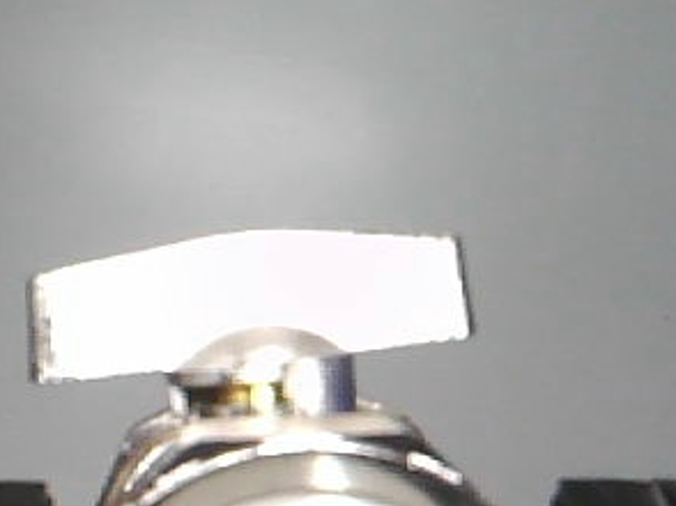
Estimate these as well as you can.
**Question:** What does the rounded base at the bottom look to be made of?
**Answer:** Shiny, silvery metal

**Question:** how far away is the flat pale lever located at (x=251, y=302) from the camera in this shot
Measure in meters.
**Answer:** 0.128

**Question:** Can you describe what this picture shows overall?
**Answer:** A bright, flat handle sits across the top of a shiny rounded fitting, seen close up against a plain grey background. Dark shapes show at the two lower corners, and the light is strong enough to wash out the handle's face.

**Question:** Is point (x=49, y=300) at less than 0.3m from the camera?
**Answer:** Yes

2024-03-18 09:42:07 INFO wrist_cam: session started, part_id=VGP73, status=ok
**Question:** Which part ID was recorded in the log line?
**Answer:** The log line recorded the part ID VGP73.

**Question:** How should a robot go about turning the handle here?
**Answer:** Grip it gently across its two flat sides and rotate it slowly, without forcing it if it resists.

